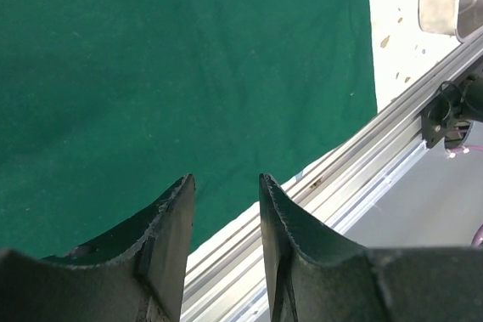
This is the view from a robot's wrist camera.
Input: tool tip to the dark green cloth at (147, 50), distance please
Measure in centimeters.
Output: 11.2 cm
